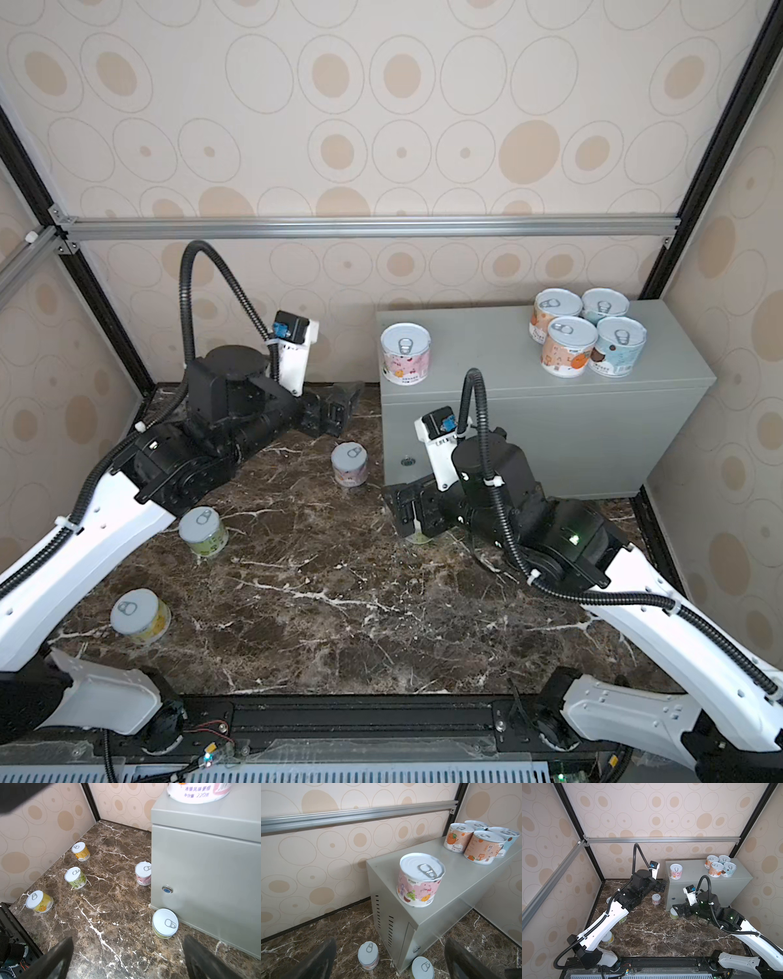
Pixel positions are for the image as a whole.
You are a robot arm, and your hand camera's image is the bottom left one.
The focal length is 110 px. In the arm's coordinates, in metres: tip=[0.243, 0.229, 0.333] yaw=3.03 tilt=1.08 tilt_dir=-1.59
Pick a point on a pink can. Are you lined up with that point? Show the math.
Pink can: pixel (143, 873)
Where the gripper would land if lowered vertically: (144, 955)
Offset right in the image ≈ 0.022 m
Offset up in the image ≈ 0.251 m
Image right, in the arm's axes = (cos(yaw), sin(yaw)) = (cos(3.03), sin(3.03)) = (-0.994, 0.111)
Image up, in the arm's axes = (-sin(yaw), cos(yaw)) = (-0.111, -0.994)
Move = offset right × image right + offset up × image up = 0.022 × (-0.994, 0.111) + 0.251 × (-0.111, -0.994) = (-0.050, -0.247) m
Goal = tip + move = (0.243, 0.229) + (-0.050, -0.247) = (0.193, -0.018) m
Length of the move = √((-0.050)² + (-0.247)²) = 0.252 m
Lined up (within 0.02 m)? 0.252 ≥ 0.02, so no
